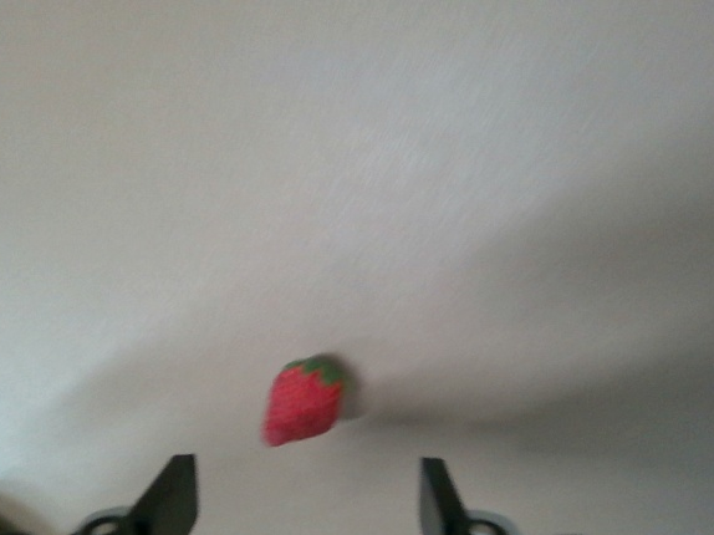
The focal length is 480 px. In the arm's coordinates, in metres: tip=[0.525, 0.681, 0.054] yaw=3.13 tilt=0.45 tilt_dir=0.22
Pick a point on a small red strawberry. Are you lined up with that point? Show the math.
Small red strawberry: pixel (307, 388)
Going straight down, the gripper lands at: (370, 411)
Gap right in the image ≈ -0.020 m
Gap up in the image ≈ 0.016 m
Image right, in the arm's axes = (cos(yaw), sin(yaw)) = (cos(3.13), sin(3.13)) = (-1.000, 0.012)
Image up, in the arm's axes = (-sin(yaw), cos(yaw)) = (-0.012, -1.000)
Move = gap right × image right + gap up × image up = -0.020 × (-1.000, 0.012) + 0.016 × (-0.012, -1.000) = (0.020, -0.016) m
Target = tip + move = (0.525, 0.681) + (0.020, -0.016) = (0.545, 0.665) m
Distance to move = √(0.020² + (-0.016)²) = 0.026 m
Lined up (within 0.02 m)? 0.026 ≥ 0.02, so no
